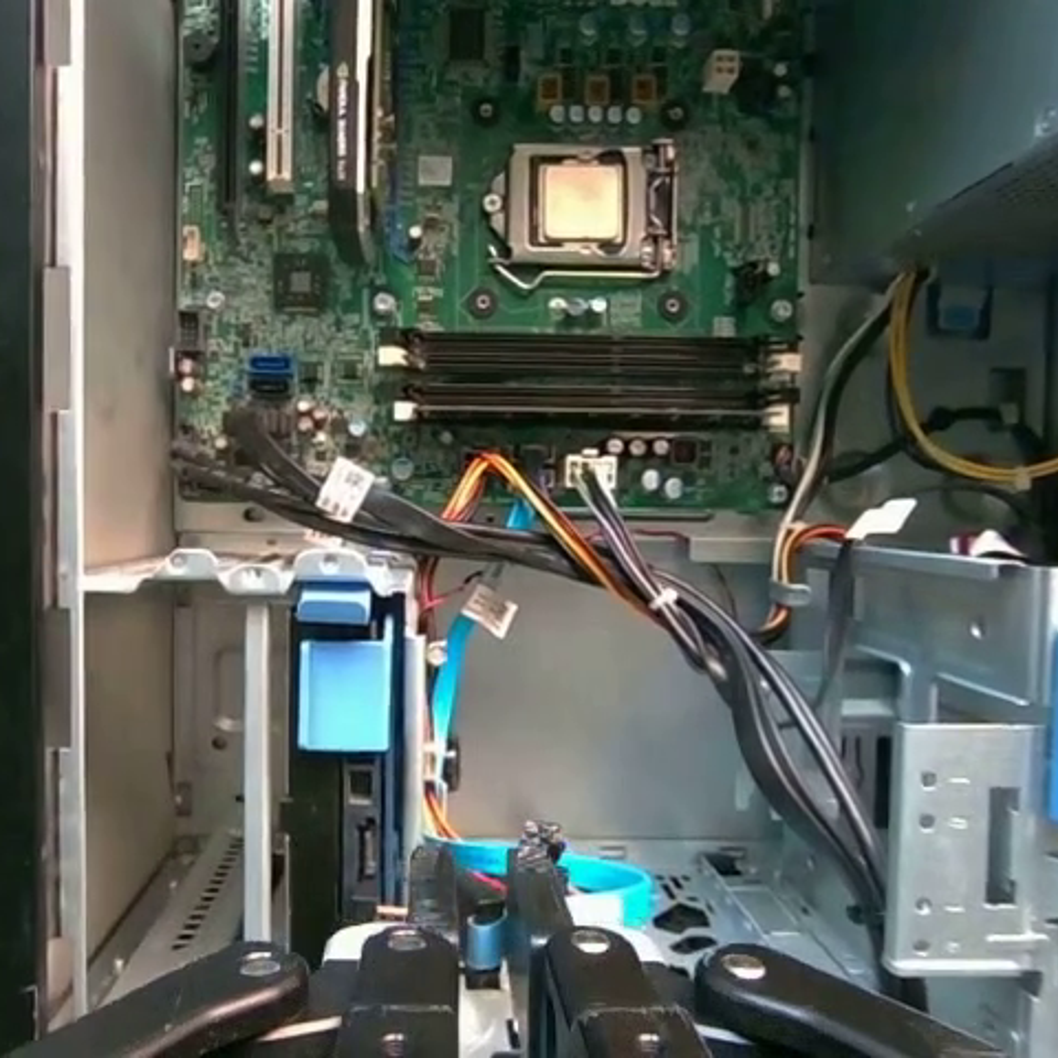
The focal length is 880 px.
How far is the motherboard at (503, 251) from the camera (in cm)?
34.3
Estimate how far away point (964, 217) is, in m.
0.269
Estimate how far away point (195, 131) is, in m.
0.337
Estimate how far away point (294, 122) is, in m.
0.333
